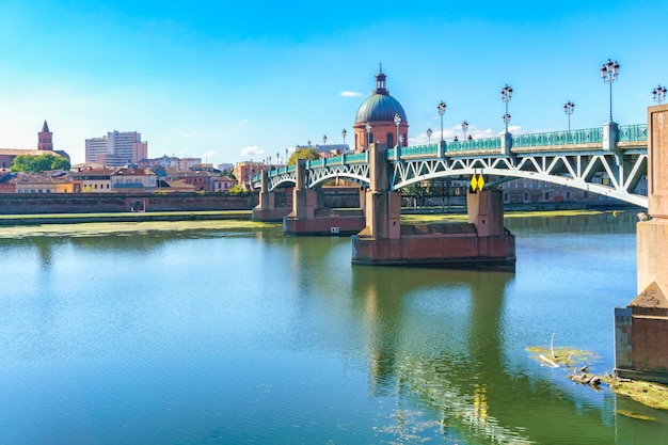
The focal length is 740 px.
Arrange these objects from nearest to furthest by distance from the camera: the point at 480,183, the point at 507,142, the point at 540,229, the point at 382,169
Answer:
the point at 507,142 → the point at 480,183 → the point at 382,169 → the point at 540,229

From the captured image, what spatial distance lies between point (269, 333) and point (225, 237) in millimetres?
45263

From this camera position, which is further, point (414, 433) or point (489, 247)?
point (489, 247)

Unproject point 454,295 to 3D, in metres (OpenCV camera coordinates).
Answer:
(6.06, 3.66, 37.50)

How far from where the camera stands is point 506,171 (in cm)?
3797

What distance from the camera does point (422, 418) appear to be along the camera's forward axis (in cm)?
1912

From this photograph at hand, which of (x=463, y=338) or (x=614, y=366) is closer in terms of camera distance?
(x=614, y=366)

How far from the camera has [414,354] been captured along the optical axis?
2555 centimetres

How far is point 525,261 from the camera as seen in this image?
163 feet

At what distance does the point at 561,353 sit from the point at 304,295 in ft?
55.3

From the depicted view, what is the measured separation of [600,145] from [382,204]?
23.6 meters

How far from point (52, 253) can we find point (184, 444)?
45.5 metres

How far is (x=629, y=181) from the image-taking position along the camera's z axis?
85.6 feet

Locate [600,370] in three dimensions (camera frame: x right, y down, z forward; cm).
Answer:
(789, 440, 2203)

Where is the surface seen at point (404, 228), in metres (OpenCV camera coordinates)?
(4.80, 0.43, 50.31)

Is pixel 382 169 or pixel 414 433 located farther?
pixel 382 169

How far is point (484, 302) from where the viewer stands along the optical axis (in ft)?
116

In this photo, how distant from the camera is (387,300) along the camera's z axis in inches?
1437

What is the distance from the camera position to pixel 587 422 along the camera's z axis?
18.4m

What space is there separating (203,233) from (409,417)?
61.8m

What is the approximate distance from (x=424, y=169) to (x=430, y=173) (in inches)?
178

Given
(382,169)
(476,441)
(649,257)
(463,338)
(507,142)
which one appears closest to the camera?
(476,441)

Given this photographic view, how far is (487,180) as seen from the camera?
46.4m
